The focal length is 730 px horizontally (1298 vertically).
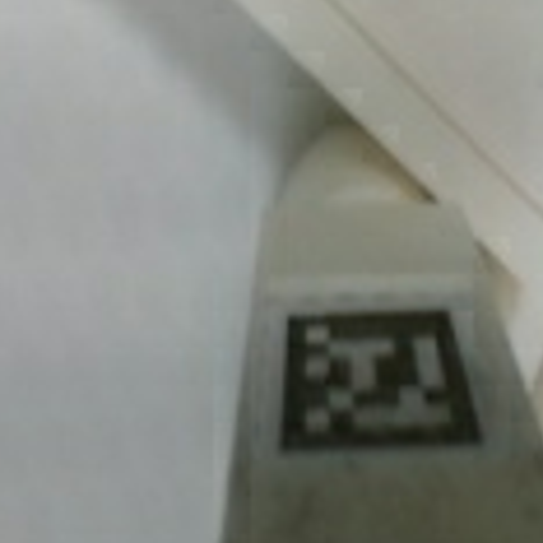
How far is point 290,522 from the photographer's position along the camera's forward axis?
0.07 metres

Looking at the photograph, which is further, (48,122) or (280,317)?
(48,122)

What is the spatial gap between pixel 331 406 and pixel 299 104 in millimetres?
61

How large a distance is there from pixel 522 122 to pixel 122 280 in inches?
2.92

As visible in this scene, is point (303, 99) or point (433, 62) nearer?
point (433, 62)

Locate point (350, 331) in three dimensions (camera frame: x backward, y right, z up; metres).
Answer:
(-0.086, 0.009, -0.004)

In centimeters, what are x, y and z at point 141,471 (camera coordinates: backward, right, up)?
(-14.7, -2.5, -2.2)

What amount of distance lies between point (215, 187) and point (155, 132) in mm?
12

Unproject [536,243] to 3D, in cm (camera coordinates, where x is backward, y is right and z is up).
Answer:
(-10.9, 4.0, 0.2)

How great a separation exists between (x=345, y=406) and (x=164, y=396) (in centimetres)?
7.2

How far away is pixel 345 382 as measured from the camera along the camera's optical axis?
0.263 ft

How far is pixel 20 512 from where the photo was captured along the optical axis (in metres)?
0.15

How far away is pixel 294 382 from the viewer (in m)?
0.08

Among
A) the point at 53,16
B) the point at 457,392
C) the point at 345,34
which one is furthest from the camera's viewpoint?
the point at 53,16

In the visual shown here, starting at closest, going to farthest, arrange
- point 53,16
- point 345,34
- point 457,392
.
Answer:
point 457,392, point 345,34, point 53,16

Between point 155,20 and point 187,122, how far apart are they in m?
0.01

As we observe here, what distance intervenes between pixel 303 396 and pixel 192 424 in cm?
6.9

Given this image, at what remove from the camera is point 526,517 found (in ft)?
0.21

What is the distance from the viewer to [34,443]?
14.6 centimetres

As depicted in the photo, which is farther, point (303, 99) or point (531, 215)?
point (303, 99)

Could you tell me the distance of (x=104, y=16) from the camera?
5.17 inches

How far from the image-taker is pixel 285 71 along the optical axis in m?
0.13

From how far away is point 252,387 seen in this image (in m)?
0.08
